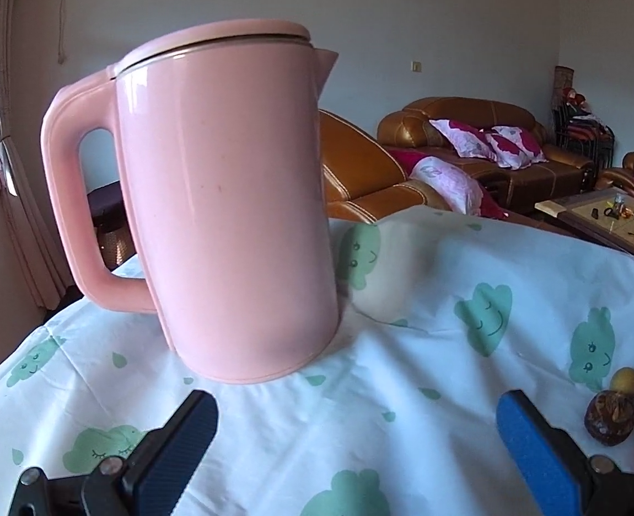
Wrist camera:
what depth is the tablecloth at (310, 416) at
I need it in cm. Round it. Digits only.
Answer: 18
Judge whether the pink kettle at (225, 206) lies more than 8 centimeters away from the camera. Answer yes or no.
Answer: Yes.
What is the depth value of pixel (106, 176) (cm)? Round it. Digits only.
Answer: 183
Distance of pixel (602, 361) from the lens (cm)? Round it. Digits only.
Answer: 18
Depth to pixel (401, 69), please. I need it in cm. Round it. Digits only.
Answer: 233
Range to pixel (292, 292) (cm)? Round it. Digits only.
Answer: 21
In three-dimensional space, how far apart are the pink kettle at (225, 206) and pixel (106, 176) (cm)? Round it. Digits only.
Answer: 219
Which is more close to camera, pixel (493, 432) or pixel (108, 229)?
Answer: pixel (493, 432)
